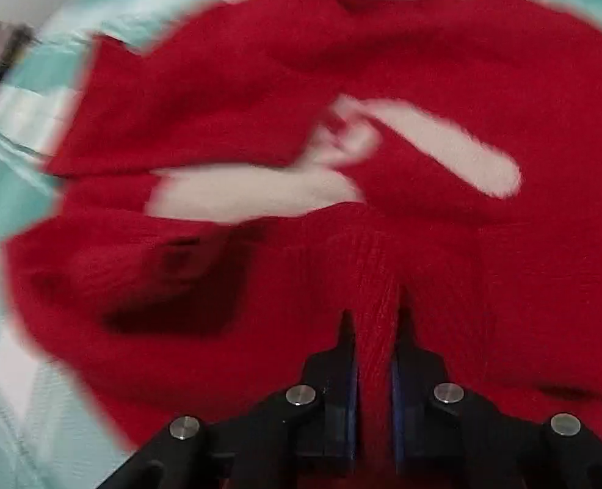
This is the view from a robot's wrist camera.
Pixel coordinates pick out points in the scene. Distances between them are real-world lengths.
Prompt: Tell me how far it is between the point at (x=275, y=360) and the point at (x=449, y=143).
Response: Roughly 11.7 centimetres.

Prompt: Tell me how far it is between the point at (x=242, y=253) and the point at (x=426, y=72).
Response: Roughly 13.0 centimetres.

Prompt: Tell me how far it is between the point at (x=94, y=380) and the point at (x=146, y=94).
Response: Roughly 16.5 centimetres.

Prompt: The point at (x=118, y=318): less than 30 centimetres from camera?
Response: Yes.

